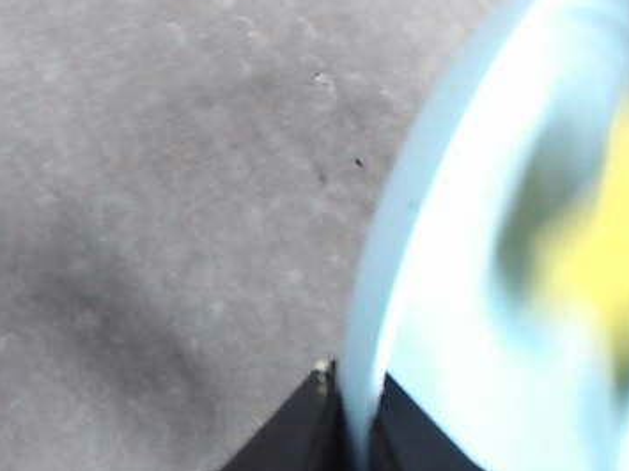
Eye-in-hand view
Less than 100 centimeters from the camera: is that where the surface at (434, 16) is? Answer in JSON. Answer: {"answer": true}
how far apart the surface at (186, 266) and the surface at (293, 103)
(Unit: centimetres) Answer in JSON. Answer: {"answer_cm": 11}
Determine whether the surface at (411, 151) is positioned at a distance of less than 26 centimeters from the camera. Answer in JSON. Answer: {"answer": true}
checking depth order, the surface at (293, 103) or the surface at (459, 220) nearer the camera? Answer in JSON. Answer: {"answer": "surface at (459, 220)"}
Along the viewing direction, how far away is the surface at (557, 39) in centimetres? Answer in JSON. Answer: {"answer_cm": 16}
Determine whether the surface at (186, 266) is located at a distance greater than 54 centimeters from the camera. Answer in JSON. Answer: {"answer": false}
